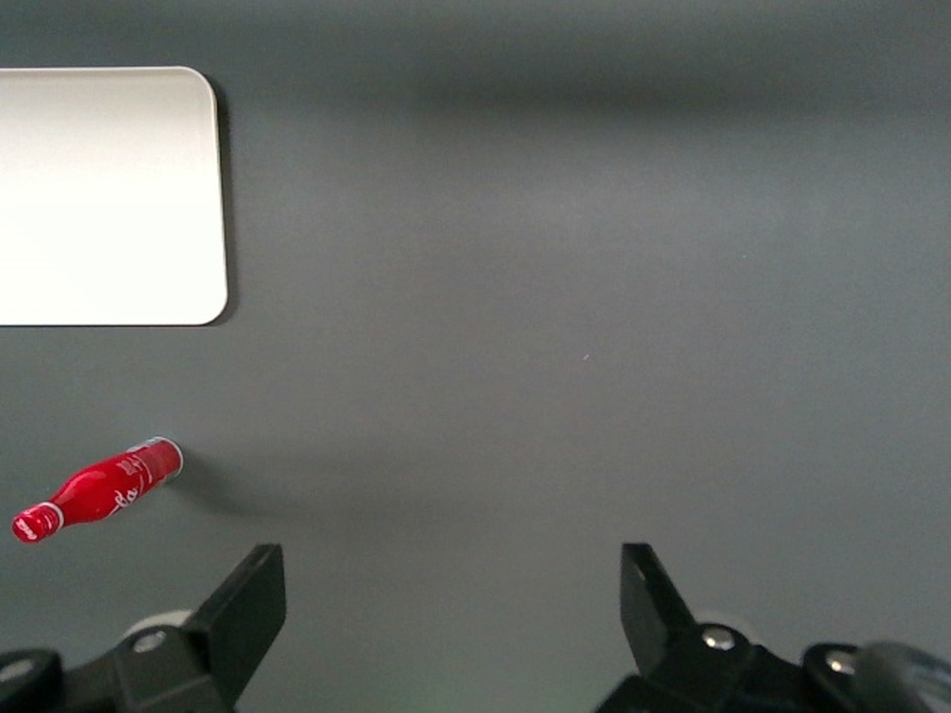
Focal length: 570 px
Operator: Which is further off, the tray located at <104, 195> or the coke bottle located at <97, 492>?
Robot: I'd go with the tray.
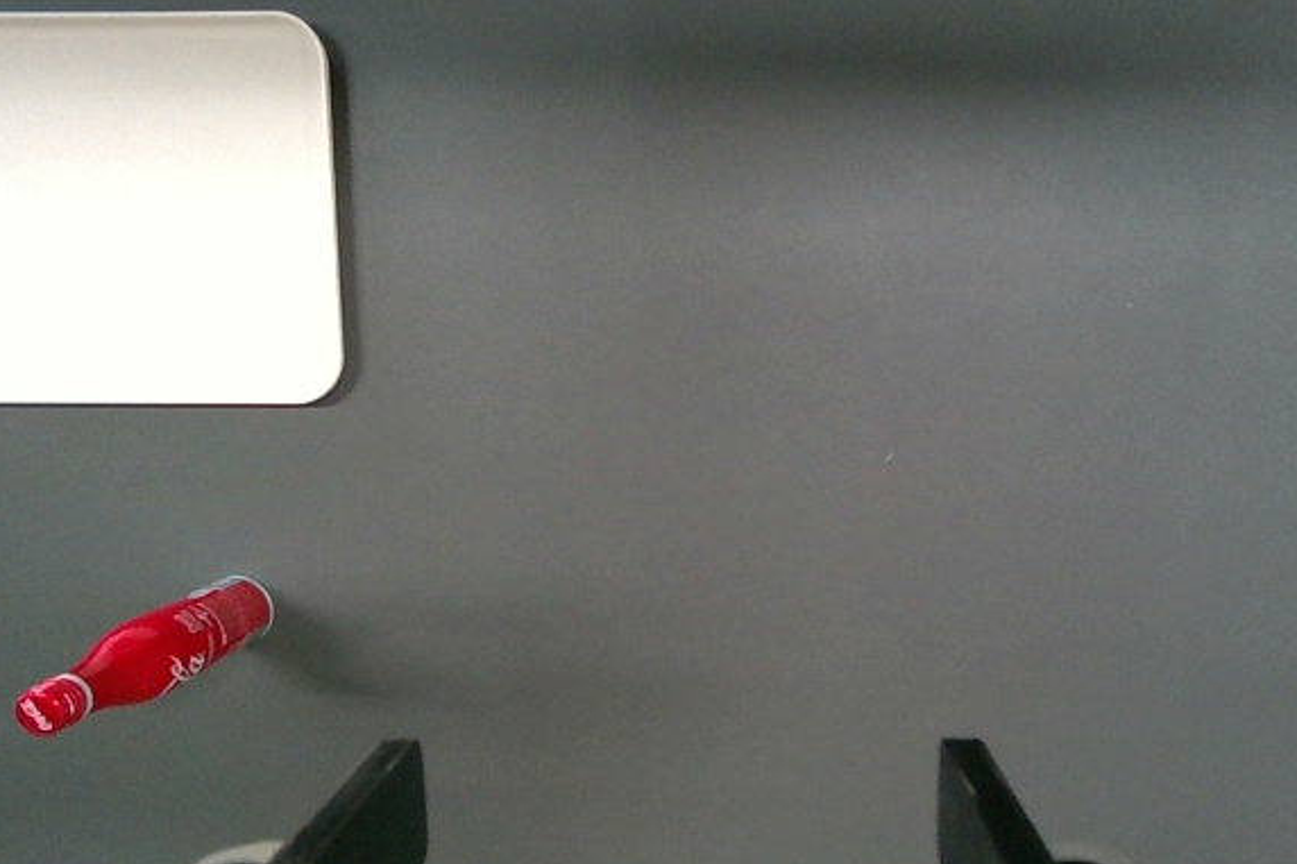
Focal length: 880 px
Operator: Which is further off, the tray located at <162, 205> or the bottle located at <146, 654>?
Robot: I'd go with the tray.
